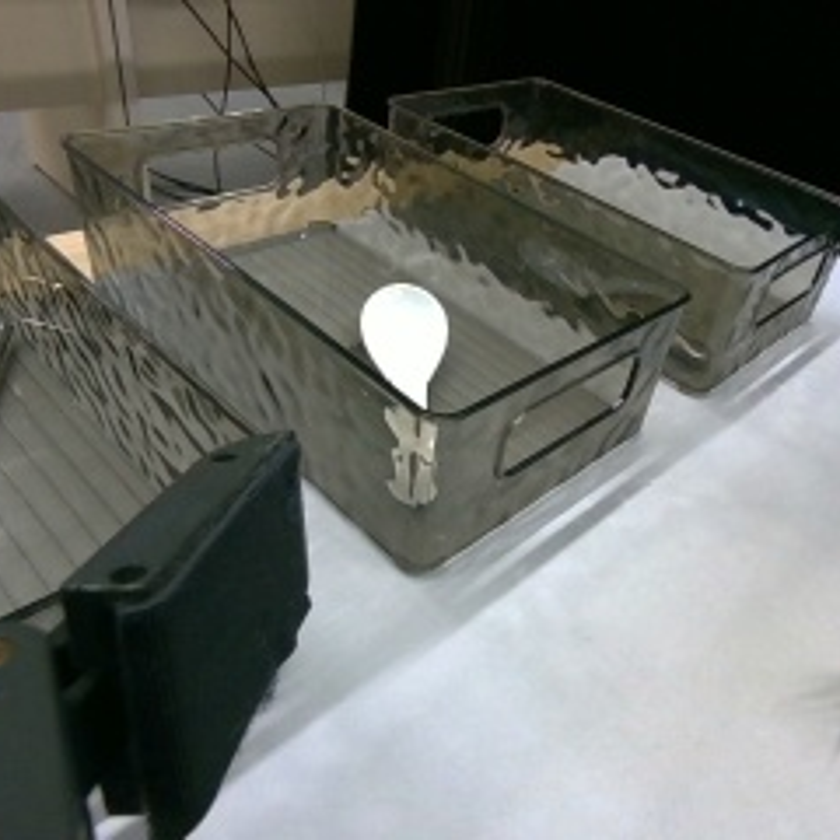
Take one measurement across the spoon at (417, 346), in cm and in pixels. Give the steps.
True span ≈ 3.8 cm
Edges: (365, 346), (446, 346)
Span in the image = 446 - 365 = 81 px
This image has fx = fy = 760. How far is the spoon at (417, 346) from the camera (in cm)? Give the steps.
Distance = focal length × true span / span in the image = 760 × 3.8 / 81 = 35.7 cm
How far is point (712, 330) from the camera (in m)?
0.381
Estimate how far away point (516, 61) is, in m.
1.357
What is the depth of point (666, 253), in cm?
37.7
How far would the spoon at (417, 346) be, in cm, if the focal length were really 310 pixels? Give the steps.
Distance = focal length × true span / span in the image = 310 × 3.8 / 81 = 14.5 cm
